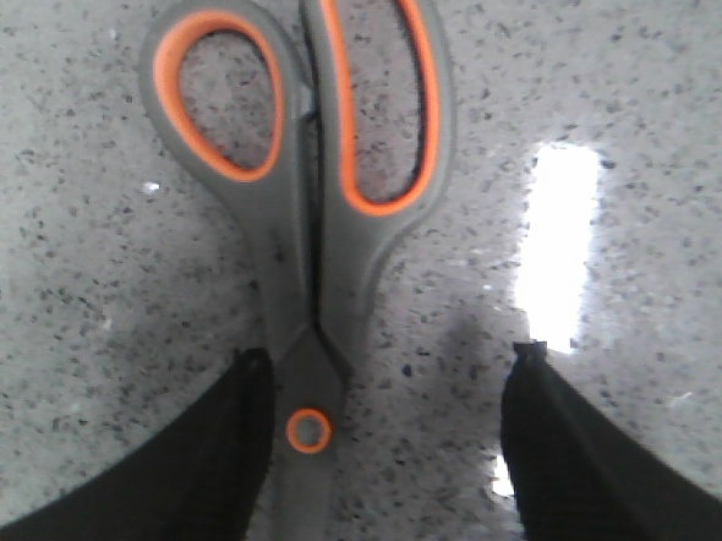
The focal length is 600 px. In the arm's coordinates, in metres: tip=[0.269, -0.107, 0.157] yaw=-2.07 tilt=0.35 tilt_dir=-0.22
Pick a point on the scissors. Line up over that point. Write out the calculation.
Scissors: pixel (316, 299)
Going straight down, the gripper lands at: (401, 348)
Offset right in the picture ≈ -0.021 m
Offset up in the picture ≈ 0.013 m
Picture right, in the arm's axes = (cos(yaw), sin(yaw)) = (cos(-2.07), sin(-2.07)) = (-0.479, -0.878)
Picture up, in the arm's axes = (-sin(yaw), cos(yaw)) = (0.878, -0.479)
Move = offset right × picture right + offset up × picture up = -0.021 × (-0.479, -0.878) + 0.013 × (0.878, -0.479) = (0.021, 0.012) m
Target = tip + move = (0.269, -0.107) + (0.021, 0.012) = (0.290, -0.095) m
Distance to move = √(0.021² + 0.012²) = 0.024 m
Lined up before moving (within 0.02 m)? 0.024 ≥ 0.02, so no
